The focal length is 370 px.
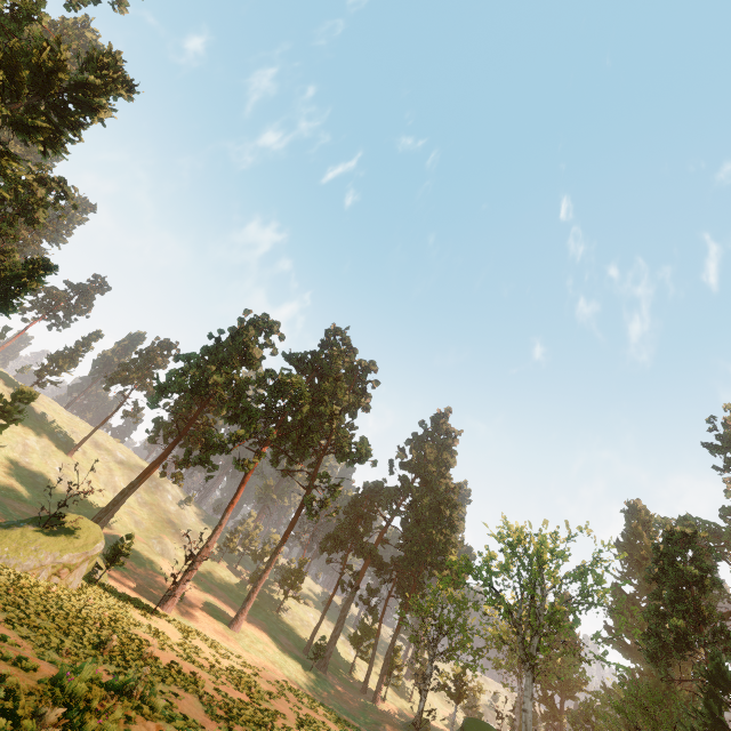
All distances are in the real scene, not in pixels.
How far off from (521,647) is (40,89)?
64.6m

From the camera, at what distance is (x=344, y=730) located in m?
25.2

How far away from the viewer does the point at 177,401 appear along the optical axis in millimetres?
50406

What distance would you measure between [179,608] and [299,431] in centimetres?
2077

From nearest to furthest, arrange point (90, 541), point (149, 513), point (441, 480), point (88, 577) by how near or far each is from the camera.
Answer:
point (90, 541) < point (88, 577) < point (441, 480) < point (149, 513)

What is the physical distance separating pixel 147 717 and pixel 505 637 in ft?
191

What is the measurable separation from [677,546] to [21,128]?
6666 centimetres

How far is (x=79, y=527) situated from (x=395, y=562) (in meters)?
47.1

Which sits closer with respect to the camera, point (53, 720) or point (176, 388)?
point (53, 720)

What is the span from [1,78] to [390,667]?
6960cm

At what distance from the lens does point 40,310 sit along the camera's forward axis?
63562 millimetres

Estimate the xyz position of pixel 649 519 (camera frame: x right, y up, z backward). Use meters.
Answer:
(47.66, -25.80, -61.38)

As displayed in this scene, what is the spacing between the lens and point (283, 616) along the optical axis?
5884cm

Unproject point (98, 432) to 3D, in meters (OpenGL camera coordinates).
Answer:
(-55.78, -13.97, -76.44)

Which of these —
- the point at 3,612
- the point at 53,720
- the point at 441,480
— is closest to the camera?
the point at 53,720

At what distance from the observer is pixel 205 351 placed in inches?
1566

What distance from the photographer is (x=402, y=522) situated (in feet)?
178

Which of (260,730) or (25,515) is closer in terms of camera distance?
(260,730)

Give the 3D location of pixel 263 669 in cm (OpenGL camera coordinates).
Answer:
(-842, -2508, -3011)

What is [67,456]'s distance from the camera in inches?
2229

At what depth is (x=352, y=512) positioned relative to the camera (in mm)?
58688

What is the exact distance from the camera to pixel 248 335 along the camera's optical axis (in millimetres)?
43250

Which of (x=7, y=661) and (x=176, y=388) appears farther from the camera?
(x=176, y=388)
